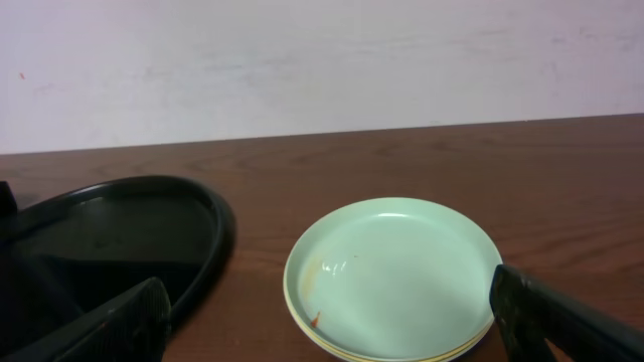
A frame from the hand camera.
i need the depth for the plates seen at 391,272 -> 0.31 meters.
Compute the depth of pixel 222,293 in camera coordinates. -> 0.32 meters.
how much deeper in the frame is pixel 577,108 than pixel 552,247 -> 0.23 meters.
